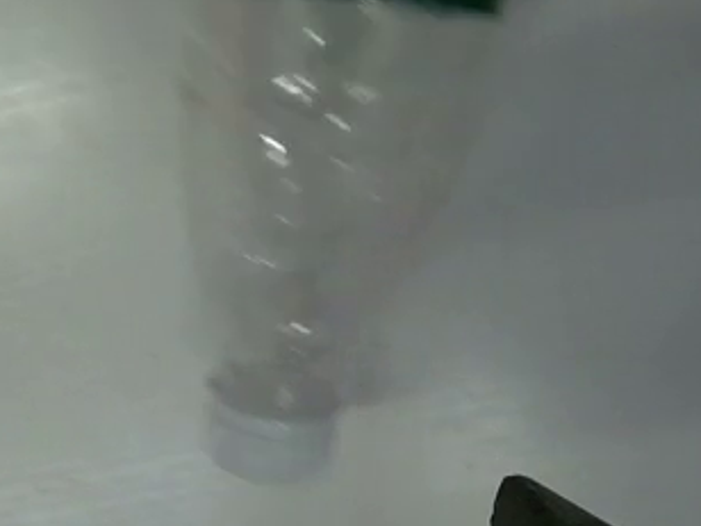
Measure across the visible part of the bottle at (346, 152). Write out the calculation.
Actual span ≈ 6.8 cm
Opposite edges: (186, 123), (451, 171)
Span in the image = √((451 - 186)² + (171 - 123)²) = 269 px
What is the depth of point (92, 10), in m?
0.22
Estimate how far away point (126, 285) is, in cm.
24.2
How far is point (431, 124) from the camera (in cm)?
22.2
